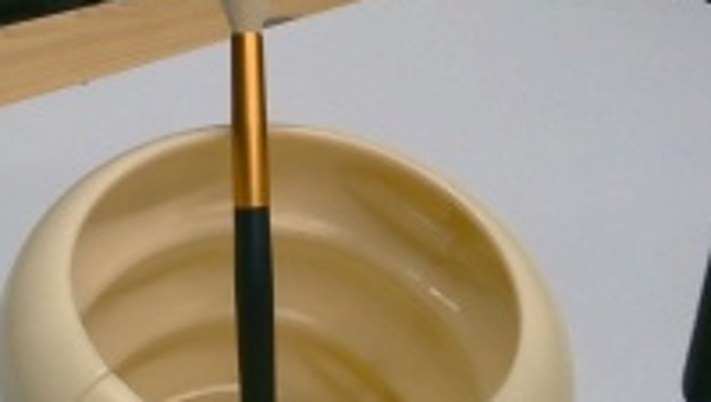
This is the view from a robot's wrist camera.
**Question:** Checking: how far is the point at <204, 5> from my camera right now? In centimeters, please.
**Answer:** About 44.2 centimeters.

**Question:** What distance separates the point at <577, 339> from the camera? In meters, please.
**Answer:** About 0.275 meters.

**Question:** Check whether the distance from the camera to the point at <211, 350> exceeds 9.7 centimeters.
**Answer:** Yes.

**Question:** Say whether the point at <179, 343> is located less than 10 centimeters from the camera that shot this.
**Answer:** No.

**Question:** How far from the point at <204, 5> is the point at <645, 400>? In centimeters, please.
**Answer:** About 31.0 centimeters.

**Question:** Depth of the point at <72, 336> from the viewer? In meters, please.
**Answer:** About 0.112 meters.

